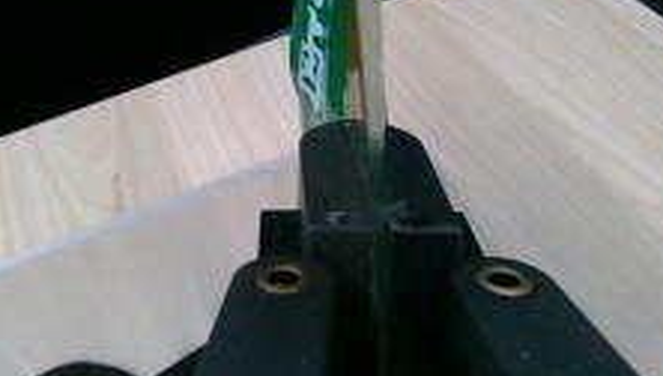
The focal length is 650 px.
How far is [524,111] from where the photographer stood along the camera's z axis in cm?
37.5

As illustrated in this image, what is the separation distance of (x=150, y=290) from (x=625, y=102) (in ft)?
0.919

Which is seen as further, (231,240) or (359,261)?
(231,240)

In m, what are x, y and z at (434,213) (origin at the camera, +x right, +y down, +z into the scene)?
(0.012, 0.003, 0.079)

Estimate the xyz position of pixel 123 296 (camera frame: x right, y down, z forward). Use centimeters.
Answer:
(-8.1, 4.2, 25.2)

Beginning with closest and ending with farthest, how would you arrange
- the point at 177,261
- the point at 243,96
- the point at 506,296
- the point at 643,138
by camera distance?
the point at 506,296 → the point at 177,261 → the point at 643,138 → the point at 243,96

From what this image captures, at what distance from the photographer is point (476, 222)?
1.087ft

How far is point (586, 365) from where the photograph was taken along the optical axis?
6.0cm

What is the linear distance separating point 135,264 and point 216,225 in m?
0.033

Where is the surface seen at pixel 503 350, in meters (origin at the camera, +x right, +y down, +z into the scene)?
(0.016, 0.015, 0.062)

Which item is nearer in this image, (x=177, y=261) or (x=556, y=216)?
(x=177, y=261)

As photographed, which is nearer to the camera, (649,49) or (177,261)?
(177,261)

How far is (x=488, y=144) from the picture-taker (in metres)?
0.362

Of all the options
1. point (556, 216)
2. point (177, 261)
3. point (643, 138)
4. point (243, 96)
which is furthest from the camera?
point (243, 96)

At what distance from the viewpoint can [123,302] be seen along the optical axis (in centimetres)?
25.4

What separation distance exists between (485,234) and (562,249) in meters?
0.036

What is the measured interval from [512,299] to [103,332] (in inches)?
8.89

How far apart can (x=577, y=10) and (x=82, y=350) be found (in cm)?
35.9

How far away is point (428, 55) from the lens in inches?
16.01

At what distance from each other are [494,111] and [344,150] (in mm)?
294

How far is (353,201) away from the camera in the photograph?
84mm

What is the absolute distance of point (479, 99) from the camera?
383 millimetres

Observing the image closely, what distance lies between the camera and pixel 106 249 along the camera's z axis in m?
0.231
